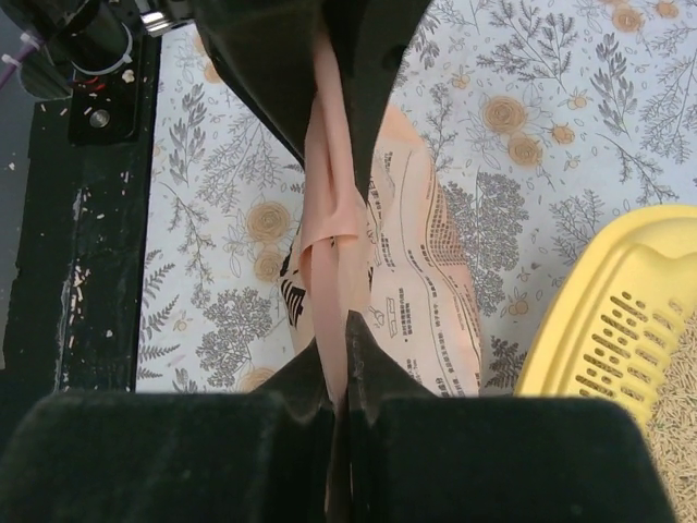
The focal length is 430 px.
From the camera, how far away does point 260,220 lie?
0.39 m

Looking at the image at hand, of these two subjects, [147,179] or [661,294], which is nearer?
[661,294]

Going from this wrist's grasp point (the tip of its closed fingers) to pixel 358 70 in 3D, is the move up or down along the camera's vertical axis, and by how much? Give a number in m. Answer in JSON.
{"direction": "up", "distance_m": 0.072}

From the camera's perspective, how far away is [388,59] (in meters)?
0.12

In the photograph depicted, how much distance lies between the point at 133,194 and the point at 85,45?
0.14 meters

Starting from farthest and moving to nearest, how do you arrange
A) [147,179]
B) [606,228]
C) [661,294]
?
1. [147,179]
2. [606,228]
3. [661,294]

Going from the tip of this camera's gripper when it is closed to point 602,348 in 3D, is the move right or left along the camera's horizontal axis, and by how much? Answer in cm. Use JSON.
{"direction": "right", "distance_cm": 15.1}

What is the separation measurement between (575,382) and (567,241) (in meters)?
0.15

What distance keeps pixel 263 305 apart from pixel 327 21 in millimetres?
279

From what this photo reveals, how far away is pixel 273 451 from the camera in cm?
3.6

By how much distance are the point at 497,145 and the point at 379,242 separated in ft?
0.61

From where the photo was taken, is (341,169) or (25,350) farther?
(25,350)

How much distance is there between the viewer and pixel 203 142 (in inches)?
16.17

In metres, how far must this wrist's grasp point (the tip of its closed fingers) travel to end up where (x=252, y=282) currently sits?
0.24

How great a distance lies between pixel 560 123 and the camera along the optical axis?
15.29 inches

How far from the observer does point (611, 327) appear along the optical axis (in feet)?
0.83

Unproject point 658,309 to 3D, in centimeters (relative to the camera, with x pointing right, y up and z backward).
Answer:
(18.7, -2.6, -25.6)

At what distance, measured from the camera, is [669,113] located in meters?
0.38

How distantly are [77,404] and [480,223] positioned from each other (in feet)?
1.20

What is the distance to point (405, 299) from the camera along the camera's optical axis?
0.27 metres

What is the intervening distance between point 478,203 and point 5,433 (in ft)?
1.47

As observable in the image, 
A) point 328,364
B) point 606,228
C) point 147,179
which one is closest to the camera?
point 328,364

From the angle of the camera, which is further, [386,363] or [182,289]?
[182,289]

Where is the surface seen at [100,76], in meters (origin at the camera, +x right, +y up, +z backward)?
(-0.252, 0.193, -0.430)

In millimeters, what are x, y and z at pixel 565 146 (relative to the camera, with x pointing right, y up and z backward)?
(195, 108, -382)

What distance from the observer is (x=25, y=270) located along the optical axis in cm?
39.1

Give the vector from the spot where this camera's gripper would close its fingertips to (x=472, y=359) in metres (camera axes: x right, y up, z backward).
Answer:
(0.079, -0.039, -0.120)
